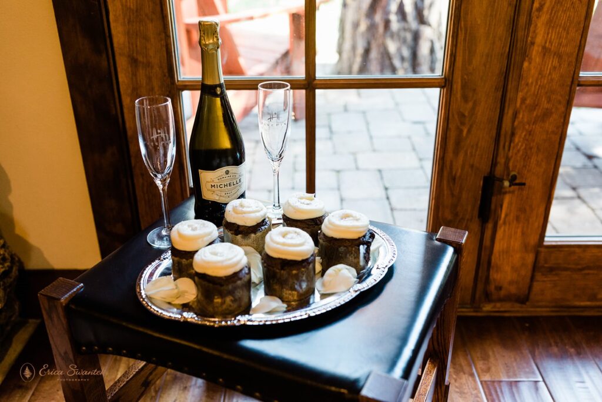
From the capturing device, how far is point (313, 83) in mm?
1248

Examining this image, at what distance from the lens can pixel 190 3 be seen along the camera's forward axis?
1.21 m

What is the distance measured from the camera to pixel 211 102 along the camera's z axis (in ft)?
3.34

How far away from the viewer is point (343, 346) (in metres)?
0.72

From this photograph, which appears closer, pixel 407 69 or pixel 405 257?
pixel 405 257

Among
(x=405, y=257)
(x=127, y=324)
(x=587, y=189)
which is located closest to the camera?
(x=127, y=324)

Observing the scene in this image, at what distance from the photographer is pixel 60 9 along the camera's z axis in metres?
1.17

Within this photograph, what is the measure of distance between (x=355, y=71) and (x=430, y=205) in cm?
40

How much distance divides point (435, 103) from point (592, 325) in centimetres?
79

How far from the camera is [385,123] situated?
205 centimetres

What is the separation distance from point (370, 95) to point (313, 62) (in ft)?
0.65

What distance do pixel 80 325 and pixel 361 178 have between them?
135 cm

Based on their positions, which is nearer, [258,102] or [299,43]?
[258,102]

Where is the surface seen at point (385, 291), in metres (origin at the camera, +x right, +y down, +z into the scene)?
(0.13, 0.14, 0.83)

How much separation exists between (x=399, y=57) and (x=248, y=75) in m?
0.35

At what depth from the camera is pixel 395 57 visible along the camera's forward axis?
1.26m

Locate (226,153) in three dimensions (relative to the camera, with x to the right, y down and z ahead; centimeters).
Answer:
(-15, -9, 108)

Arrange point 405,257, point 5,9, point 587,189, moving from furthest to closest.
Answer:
1. point 587,189
2. point 5,9
3. point 405,257

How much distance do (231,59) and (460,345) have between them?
3.14 feet

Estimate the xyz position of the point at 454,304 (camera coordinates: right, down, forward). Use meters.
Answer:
(0.28, 0.19, 1.00)

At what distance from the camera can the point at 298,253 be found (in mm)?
783

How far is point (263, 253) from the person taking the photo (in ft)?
2.69

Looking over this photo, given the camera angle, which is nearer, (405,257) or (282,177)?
(405,257)
